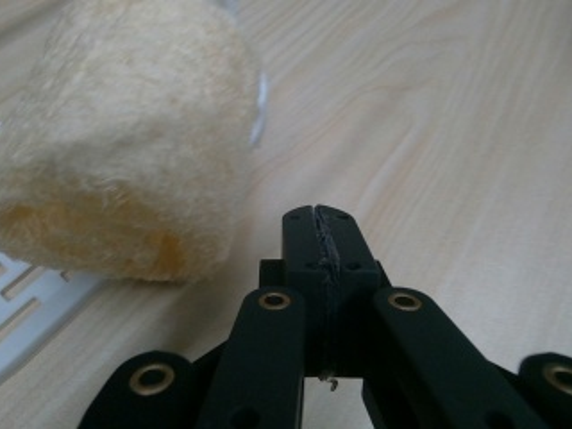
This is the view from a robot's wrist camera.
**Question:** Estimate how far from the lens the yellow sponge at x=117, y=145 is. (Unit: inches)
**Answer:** The depth is 3.2 inches.

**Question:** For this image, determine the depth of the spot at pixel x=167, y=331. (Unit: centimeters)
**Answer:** 12.4 centimeters, roughly.

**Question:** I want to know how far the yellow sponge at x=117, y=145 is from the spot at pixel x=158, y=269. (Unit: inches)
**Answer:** The distance is about 1.8 inches.

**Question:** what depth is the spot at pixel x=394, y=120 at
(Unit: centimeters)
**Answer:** About 17.4 centimeters.

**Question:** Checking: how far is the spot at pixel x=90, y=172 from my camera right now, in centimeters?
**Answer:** That's 7.8 centimeters.

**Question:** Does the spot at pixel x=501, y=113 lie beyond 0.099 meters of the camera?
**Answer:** yes

